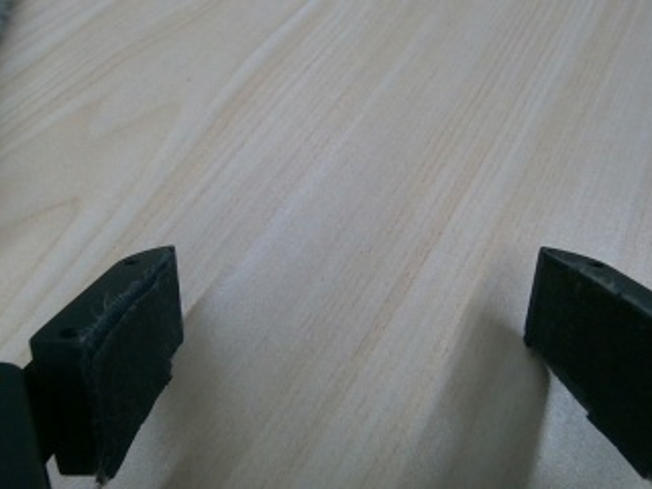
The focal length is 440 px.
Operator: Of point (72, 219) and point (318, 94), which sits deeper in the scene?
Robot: point (318, 94)
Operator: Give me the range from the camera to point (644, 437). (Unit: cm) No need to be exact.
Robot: 7 cm
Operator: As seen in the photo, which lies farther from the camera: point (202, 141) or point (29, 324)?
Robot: point (202, 141)
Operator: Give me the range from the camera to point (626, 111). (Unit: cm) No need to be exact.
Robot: 14 cm
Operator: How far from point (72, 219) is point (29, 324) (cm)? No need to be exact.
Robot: 3 cm
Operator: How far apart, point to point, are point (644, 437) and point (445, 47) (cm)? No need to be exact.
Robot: 13 cm
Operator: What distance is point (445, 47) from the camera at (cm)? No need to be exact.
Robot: 15 cm
